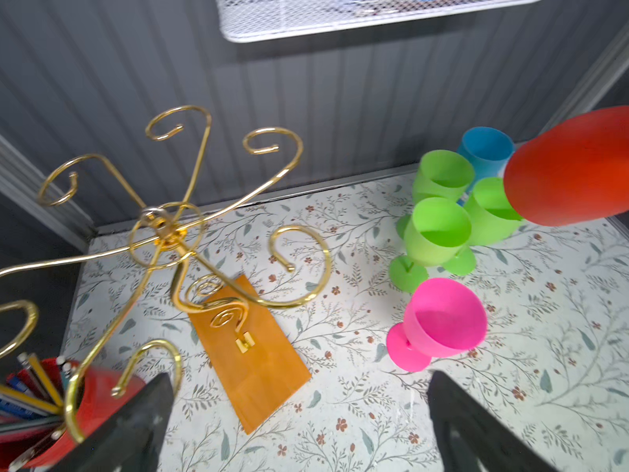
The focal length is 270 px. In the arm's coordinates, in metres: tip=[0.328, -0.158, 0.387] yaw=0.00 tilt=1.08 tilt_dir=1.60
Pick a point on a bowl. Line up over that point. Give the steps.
Bowl: at (591, 163)
Going straight down, the gripper lands at: (310, 426)
Offset right in the image ≈ 0.201 m
Offset up in the image ≈ 0.128 m
Image right, in the arm's axes = (cos(yaw), sin(yaw)) = (cos(0.00), sin(0.00)) = (1.000, 0.000)
Image up, in the arm's axes = (-sin(yaw), cos(yaw)) = (0.000, 1.000)
Move = offset right × image right + offset up × image up = 0.201 × (1.000, 0.000) + 0.128 × (0.000, 1.000) = (0.201, 0.128) m
Goal = tip + move = (0.328, -0.158) + (0.201, 0.128) = (0.529, -0.030) m
Length of the move = √(0.201² + 0.128²) = 0.238 m
Lined up already (within 0.02 m)? 0.238 ≥ 0.02, so no
